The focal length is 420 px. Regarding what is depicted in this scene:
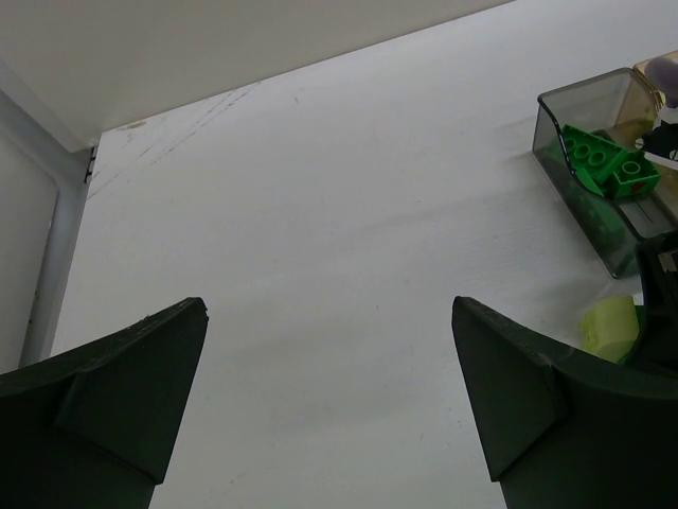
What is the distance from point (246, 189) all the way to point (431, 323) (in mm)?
259

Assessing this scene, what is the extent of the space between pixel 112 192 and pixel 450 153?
1.364 feet

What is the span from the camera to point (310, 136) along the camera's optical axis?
1.608 feet

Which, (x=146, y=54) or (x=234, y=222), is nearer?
(x=234, y=222)

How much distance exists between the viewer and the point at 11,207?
54.6 centimetres

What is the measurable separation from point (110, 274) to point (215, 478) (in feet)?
0.842

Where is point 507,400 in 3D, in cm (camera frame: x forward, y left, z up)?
(10.1, -4.1, -3.4)

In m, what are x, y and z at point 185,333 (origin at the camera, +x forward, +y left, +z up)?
(0.135, 0.051, -0.024)

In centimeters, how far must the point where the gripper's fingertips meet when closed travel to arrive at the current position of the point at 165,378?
5.7

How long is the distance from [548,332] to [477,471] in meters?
0.117

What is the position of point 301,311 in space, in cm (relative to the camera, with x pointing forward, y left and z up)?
(37.7, 3.7, -4.6)

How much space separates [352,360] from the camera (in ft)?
1.125

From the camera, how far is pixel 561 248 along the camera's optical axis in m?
0.349

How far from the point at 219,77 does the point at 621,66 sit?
1.574 feet

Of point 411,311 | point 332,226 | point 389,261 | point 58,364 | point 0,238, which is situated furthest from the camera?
point 0,238

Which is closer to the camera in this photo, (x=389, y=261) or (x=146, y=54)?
(x=389, y=261)

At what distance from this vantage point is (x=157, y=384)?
4.49 inches

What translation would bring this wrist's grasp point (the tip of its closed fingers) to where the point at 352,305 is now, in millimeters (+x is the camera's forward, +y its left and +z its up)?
(218, -15, -24)

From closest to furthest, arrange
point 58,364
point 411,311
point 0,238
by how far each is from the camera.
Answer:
1. point 58,364
2. point 411,311
3. point 0,238

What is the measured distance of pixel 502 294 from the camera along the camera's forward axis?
13.44 inches

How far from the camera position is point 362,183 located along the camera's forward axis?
435mm

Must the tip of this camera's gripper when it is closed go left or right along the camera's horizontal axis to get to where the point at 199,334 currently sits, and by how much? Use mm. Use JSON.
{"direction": "left", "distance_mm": 45}

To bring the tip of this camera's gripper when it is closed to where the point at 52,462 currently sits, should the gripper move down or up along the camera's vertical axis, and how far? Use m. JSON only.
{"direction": "down", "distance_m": 0.020}

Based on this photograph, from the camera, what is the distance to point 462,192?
40.1 cm

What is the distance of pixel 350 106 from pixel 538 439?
1.548 feet

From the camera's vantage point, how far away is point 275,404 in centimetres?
33.9
